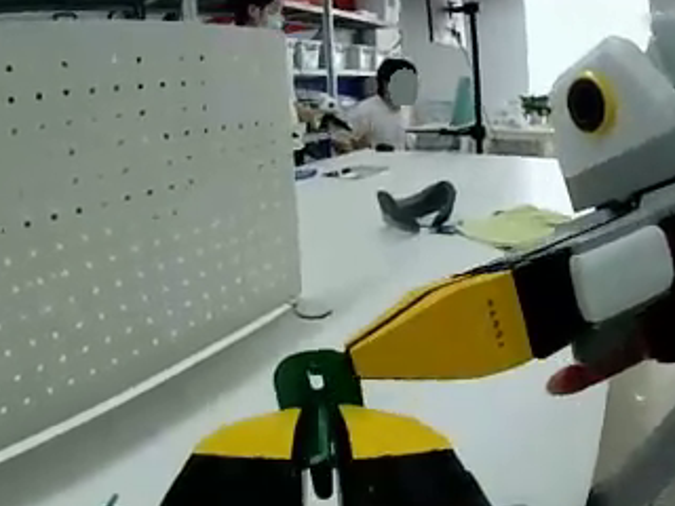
[request] Could you estimate how far the small green hook at (317, 386) is from the camera? Round it.
[reply] Estimated at 12cm.
[request] I'd like the distance from the camera to the spot at (600, 285). Round it.
[reply] 10cm.
[request] distance camera the spot at (631, 287)
Round it.
[reply] Looks like 10cm.
